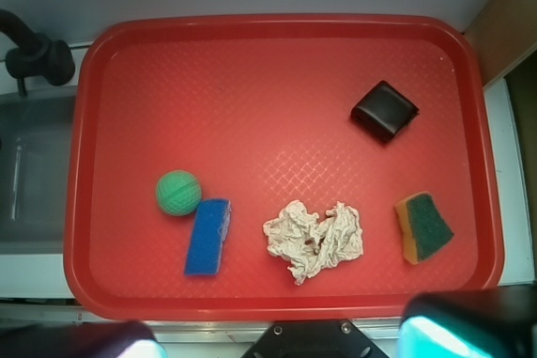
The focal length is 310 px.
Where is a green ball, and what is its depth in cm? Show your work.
Location: (177, 192)
Opposite edges: (178, 170), (178, 216)
Size in pixels = 216 - 170 = 46 px
True size ≈ 4.0 cm
Distance from the camera = focal length × true size / size in pixels = 310 × 4.0 / 46 = 27.0 cm
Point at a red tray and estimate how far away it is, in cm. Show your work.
Location: (283, 42)
Opposite edges: (69, 168), (493, 168)
Size in pixels = 493 - 69 = 424 px
True size ≈ 40.7 cm
Distance from the camera = focal length × true size / size in pixels = 310 × 40.7 / 424 = 29.8 cm
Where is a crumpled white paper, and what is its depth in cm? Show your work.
Location: (314, 239)
Opposite edges: (271, 254), (358, 214)
Size in pixels = √((358 - 271)² + (254 - 214)²) = 96 px
True size ≈ 8.7 cm
Distance from the camera = focal length × true size / size in pixels = 310 × 8.7 / 96 = 28.1 cm
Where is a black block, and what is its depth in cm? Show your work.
Location: (384, 110)
Opposite edges: (366, 94), (401, 130)
Size in pixels = √((401 - 366)² + (130 - 94)²) = 50 px
True size ≈ 4.6 cm
Distance from the camera = focal length × true size / size in pixels = 310 × 4.6 / 50 = 28.5 cm
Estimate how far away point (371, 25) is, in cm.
30.5
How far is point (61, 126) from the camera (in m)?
0.306
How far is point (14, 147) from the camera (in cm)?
30.4
